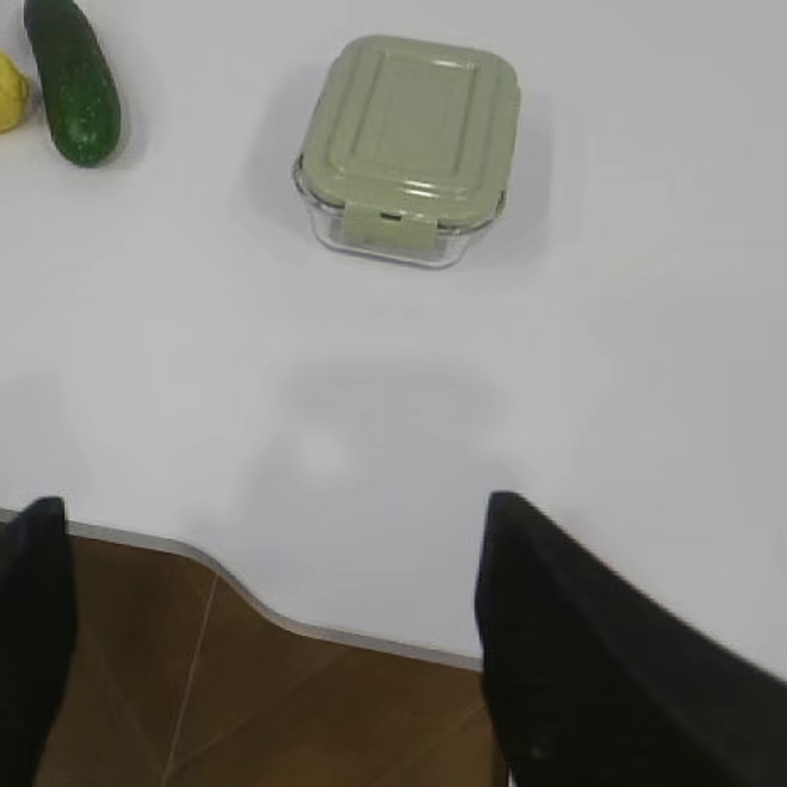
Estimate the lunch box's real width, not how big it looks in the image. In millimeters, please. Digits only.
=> 106
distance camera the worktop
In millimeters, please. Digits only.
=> 423
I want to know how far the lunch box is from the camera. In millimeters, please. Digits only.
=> 422
